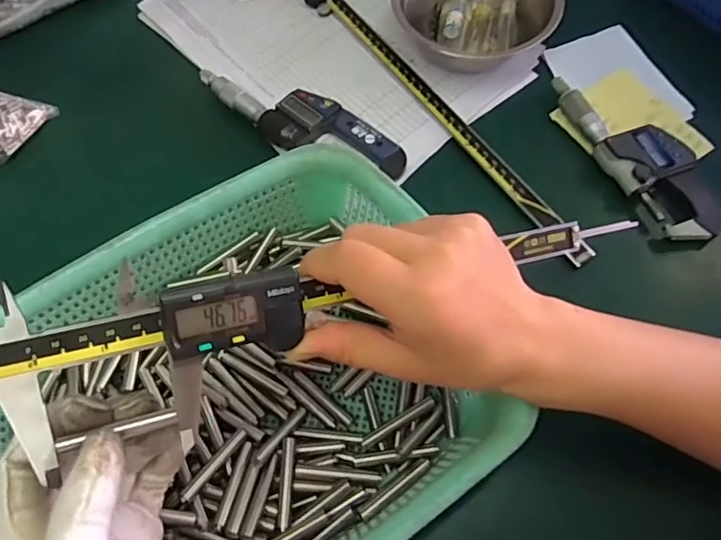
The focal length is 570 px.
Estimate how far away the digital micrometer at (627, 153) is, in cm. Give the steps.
Edge pixels: (558, 77), (690, 241)
Physical size ~ 15.6 cm
Apparent size = sqrt((690 - 558)**2 + (241 - 77)**2) = 211 px
Depth = focal length * physical size / apparent size = 570 * 15.6 / 211 = 42.1 cm
